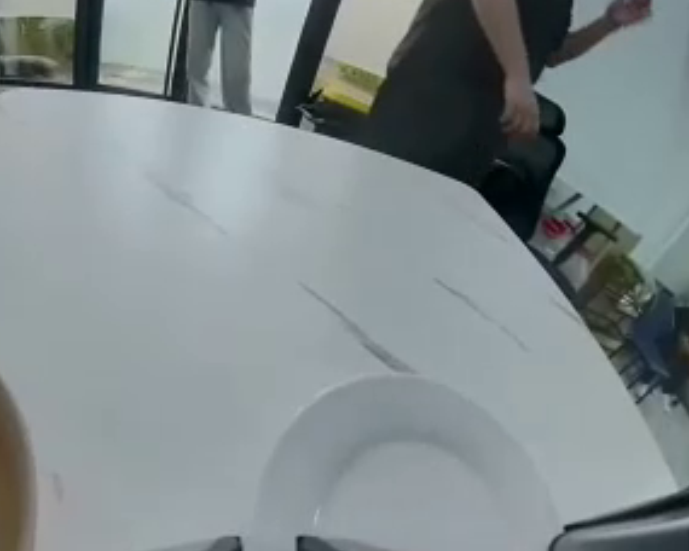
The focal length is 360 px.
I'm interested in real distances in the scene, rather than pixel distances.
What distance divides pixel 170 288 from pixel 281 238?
0.10 m

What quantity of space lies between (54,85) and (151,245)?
339.1 centimetres

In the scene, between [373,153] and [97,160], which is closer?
[97,160]

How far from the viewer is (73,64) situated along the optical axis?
85.15 inches

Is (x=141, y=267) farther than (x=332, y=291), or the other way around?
(x=332, y=291)

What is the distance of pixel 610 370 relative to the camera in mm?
328

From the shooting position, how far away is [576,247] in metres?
1.62

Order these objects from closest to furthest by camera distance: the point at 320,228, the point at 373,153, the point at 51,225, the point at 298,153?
the point at 51,225 < the point at 320,228 < the point at 298,153 < the point at 373,153

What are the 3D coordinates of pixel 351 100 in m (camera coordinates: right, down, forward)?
(0.069, -1.114, 2.323)

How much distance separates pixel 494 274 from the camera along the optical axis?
1.208 feet

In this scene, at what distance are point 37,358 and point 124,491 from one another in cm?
7.4

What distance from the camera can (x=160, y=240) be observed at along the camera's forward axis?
21.3 centimetres

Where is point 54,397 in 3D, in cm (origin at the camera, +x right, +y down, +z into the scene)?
(-11.5, 4.4, 11.1)

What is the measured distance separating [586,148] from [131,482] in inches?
126.80

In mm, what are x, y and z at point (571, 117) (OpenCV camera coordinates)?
(1578, -1137, 2417)

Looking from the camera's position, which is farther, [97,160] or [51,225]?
[97,160]

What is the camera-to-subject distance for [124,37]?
2.20 m

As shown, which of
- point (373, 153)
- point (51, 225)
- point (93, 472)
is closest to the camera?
point (93, 472)

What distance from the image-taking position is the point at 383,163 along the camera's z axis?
1.699ft

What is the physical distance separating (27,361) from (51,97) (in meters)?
0.42

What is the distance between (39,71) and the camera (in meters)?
2.25

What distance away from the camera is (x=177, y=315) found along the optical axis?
171 millimetres
